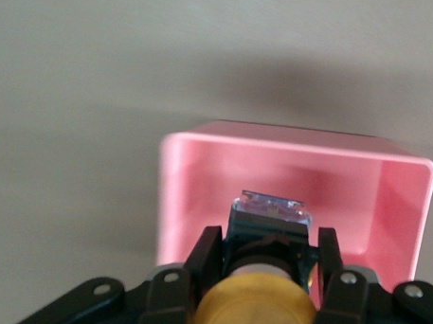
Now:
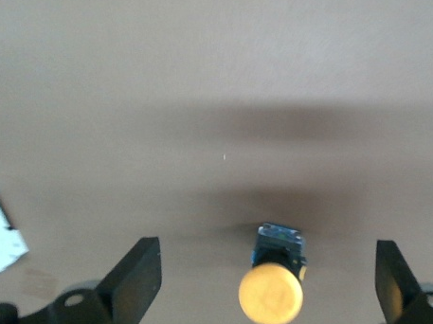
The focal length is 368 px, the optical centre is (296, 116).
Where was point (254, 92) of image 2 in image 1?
out of view
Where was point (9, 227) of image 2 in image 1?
out of view
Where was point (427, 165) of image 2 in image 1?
out of view
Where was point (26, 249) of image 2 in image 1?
out of view
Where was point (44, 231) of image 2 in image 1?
out of view
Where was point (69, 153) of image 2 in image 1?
out of view
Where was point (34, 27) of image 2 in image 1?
out of view
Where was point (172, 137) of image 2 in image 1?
out of view
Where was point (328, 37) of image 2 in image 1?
out of view
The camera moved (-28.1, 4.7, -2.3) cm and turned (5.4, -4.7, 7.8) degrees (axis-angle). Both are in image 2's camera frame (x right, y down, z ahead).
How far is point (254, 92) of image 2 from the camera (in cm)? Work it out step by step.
Match in image 1: out of view, so can't triangulate
Estimated depth ≈ 28.2 cm
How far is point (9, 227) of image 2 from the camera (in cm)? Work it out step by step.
Match in image 1: out of view, so can't triangulate
Estimated depth ≈ 28.8 cm
